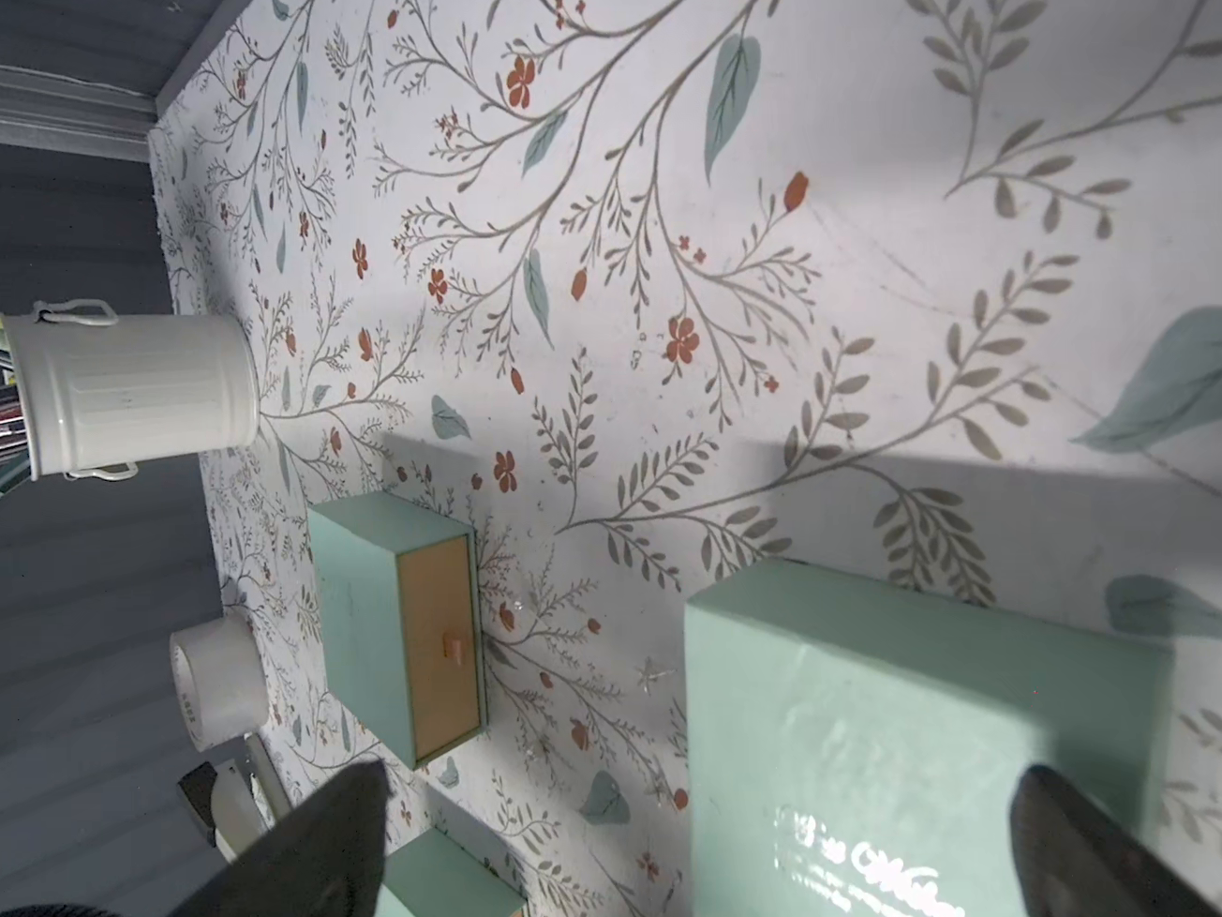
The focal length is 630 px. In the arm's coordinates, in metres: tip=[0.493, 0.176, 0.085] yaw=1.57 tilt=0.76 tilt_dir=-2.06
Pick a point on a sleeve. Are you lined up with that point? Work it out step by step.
Sleeve: at (901, 770)
Where the gripper would land, going straight down: (833, 697)
Error right in the image ≈ 0.015 m
Error up in the image ≈ -0.008 m
Image right, in the arm's axes = (cos(yaw), sin(yaw)) = (cos(1.57), sin(1.57)) = (0.001, 1.000)
Image up, in the arm's axes = (-sin(yaw), cos(yaw)) = (-1.000, 0.001)
Move = error right · image right + error up · image up = 0.015 · (0.001, 1.000) + (-0.008) · (-1.000, 0.001) = (0.008, 0.015) m
Goal = tip + move = (0.493, 0.176) + (0.008, 0.015) = (0.501, 0.191) m
Distance to move = √(0.008² + 0.015²) = 0.017 m
Lined up (within 0.02 m)? 0.017 < 0.02, so yes
